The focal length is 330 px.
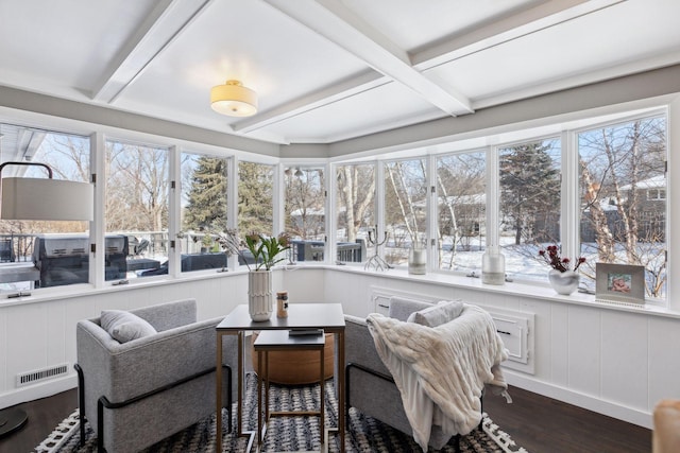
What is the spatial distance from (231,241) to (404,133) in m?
2.43

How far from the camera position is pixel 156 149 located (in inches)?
140

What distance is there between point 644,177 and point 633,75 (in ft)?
2.51

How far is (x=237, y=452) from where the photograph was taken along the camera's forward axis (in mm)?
2018

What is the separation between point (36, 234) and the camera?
2.79 m

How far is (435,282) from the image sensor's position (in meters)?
3.34

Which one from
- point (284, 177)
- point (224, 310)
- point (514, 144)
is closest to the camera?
point (514, 144)

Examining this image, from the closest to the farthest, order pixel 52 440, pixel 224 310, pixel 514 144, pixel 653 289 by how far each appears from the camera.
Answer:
pixel 52 440, pixel 653 289, pixel 514 144, pixel 224 310

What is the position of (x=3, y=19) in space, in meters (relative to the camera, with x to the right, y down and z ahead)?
(-1.92, -1.19, 1.89)

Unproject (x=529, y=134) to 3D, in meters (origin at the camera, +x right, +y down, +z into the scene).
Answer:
(1.76, -0.86, 3.07)

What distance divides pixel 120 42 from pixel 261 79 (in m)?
0.94

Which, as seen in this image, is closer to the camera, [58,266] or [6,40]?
[6,40]

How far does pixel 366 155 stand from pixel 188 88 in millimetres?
2132

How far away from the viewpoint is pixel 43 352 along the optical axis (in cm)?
267

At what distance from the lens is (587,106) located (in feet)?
8.49

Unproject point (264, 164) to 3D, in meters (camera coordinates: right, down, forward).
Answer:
(-1.04, -0.85, 4.54)

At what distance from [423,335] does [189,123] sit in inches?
130

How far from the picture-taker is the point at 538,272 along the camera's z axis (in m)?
3.17

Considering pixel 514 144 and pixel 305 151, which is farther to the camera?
pixel 305 151

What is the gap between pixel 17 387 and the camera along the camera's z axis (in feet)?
8.38

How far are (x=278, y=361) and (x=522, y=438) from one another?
1834 mm

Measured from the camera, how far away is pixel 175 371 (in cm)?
196

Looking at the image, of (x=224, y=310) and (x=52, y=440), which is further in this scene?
(x=224, y=310)
